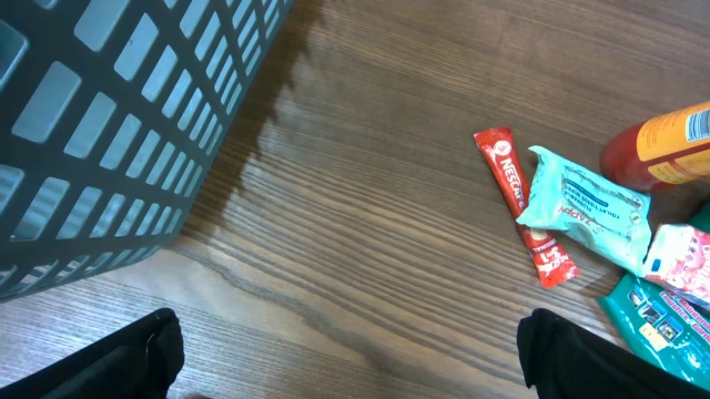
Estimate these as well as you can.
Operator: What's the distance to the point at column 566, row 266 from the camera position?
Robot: Around 0.317 m.
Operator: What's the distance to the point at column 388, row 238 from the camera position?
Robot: Around 0.324 m.
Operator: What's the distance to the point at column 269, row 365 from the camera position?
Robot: Around 0.303 m.
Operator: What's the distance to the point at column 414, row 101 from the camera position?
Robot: Around 0.345 m.
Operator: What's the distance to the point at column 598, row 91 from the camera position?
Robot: Around 0.358 m.
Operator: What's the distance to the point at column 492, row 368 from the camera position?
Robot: Around 0.311 m.
